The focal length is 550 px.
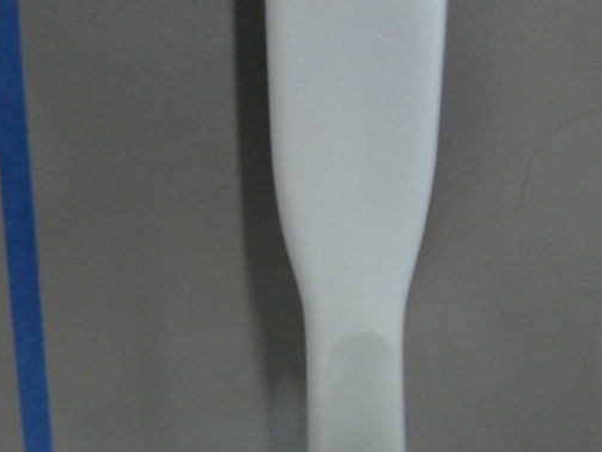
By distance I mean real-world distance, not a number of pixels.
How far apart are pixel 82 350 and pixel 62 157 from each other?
67 millimetres

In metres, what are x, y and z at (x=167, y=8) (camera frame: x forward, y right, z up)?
(0.173, -0.041, 0.067)

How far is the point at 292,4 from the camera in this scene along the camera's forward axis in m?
0.13

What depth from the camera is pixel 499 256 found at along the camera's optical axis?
0.20m

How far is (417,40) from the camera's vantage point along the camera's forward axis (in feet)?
0.44

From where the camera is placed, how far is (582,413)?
0.698 feet

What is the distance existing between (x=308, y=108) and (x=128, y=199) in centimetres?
8.0

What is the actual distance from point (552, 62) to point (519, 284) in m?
0.08

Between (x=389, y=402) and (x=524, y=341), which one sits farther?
(x=524, y=341)

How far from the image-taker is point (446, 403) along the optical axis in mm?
207

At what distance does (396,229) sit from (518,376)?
10.8 centimetres

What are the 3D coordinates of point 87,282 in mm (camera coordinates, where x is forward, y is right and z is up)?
(187, -73, -19)

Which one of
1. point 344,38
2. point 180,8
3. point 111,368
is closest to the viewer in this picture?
point 344,38

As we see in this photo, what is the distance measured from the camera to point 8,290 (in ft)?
0.61

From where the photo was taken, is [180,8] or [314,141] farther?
[180,8]

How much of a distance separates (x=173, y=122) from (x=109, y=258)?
0.05 m

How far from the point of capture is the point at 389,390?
137 millimetres

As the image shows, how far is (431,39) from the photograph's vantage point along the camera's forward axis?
0.442 feet

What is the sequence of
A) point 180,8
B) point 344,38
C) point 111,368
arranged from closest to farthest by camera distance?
1. point 344,38
2. point 180,8
3. point 111,368

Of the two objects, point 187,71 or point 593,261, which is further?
point 593,261

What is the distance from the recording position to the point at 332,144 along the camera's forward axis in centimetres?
13.4

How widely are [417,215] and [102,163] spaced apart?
0.10 metres

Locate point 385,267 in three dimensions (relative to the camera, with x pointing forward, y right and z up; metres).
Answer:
(0.137, 0.021, -0.010)
